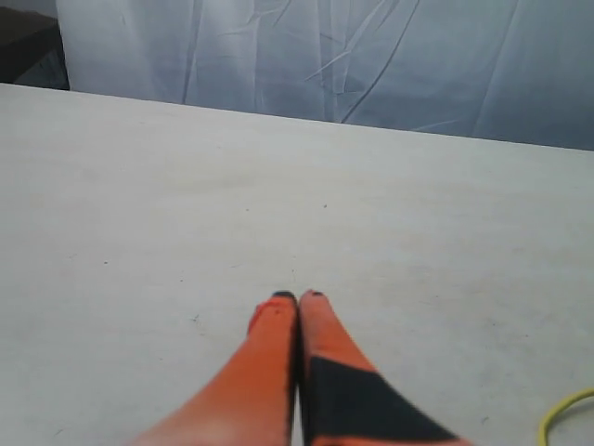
camera proximity pixel (559, 406) vs pixel (178, 232) ... pixel (559, 406)
camera proximity pixel (203, 190) vs pixel (200, 20) ... pixel (203, 190)
camera proximity pixel (109, 327) vs pixel (37, 45) ... pixel (109, 327)
depth reading for pixel (227, 308) (centimeters) ... 34.8
